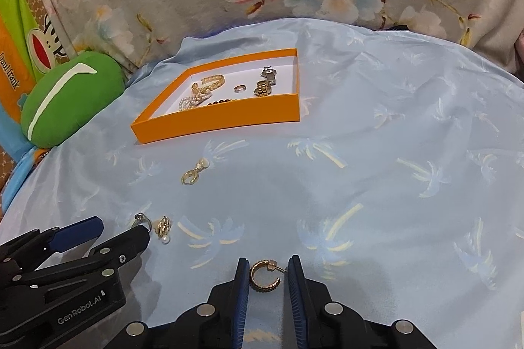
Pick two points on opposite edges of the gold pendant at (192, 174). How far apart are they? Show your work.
Actual size ≈ 3.2 cm
Opposite edges: (182, 184), (208, 161)
Size in the image = √((208 - 182)² + (184 - 161)²) = 35 px
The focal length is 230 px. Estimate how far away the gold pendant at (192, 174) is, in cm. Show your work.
Depth = focal length × actual size / size in the image = 230 × 3.2 / 35 = 21.0 cm
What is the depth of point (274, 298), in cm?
11.9
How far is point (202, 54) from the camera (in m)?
0.43
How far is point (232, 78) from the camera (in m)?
0.35
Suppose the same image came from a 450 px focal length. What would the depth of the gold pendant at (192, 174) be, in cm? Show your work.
Depth = focal length × actual size / size in the image = 450 × 3.2 / 35 = 41.1 cm
